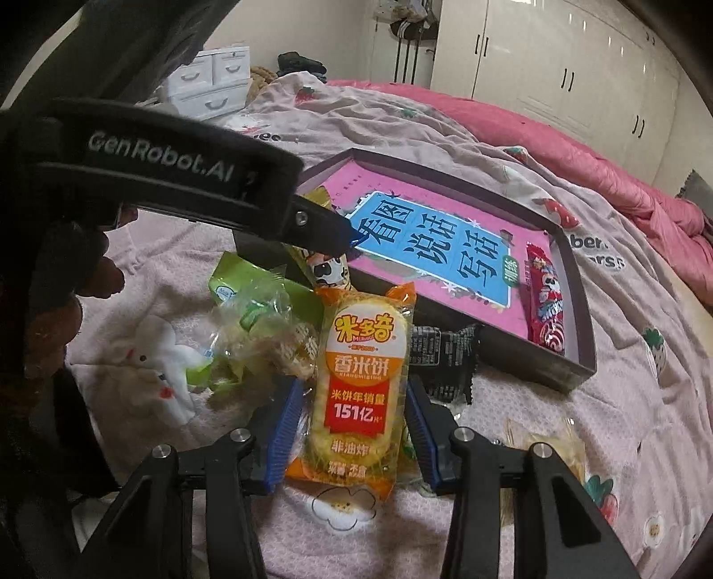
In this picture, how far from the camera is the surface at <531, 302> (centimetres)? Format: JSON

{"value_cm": 19}

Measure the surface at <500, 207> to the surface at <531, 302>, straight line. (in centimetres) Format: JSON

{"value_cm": 17}

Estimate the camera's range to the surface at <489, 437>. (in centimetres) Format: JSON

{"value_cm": 14}

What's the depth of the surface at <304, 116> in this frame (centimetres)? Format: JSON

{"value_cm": 47}

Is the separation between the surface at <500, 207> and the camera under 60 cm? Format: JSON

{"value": true}

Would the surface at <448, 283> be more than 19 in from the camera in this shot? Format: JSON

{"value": false}

